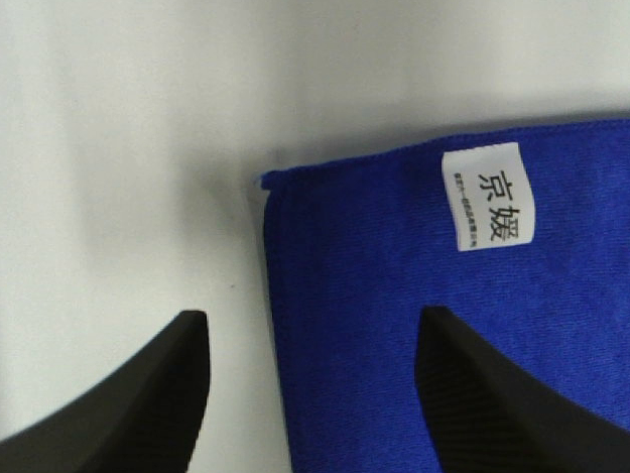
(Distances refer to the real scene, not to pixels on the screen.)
distance between point (510, 251) and point (433, 293):
33 mm
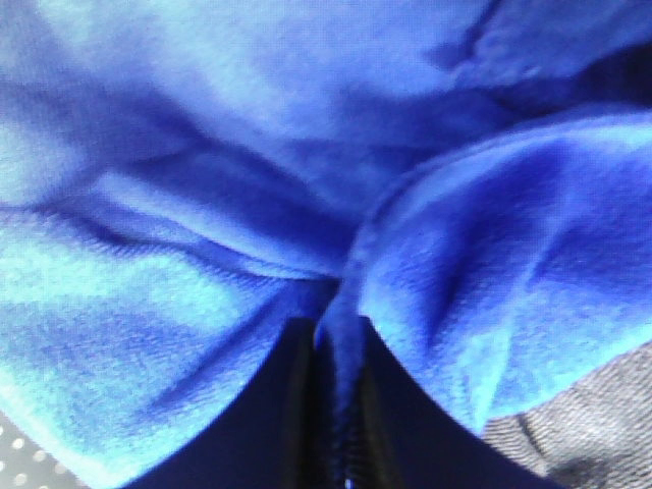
distance between point (58, 471) and point (339, 224):
166 mm
